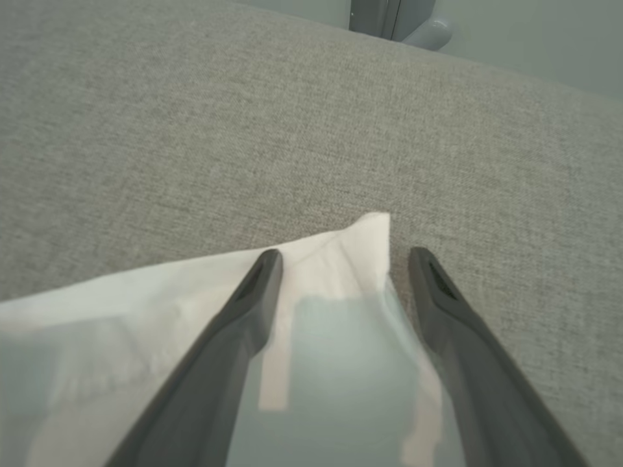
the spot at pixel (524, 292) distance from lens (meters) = 0.106
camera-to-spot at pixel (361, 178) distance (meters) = 0.119
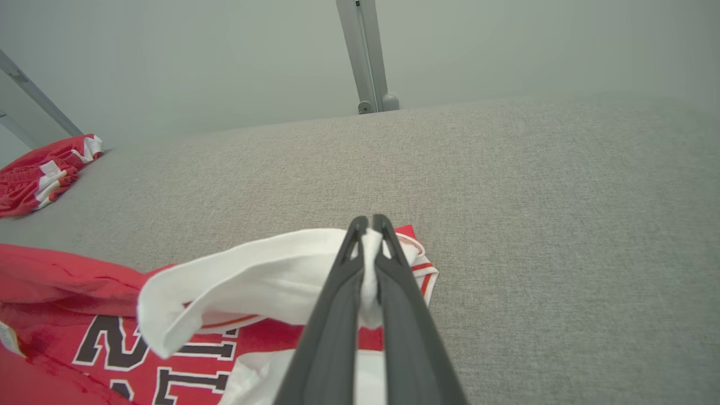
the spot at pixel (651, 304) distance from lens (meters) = 0.163
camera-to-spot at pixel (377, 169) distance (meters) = 0.290
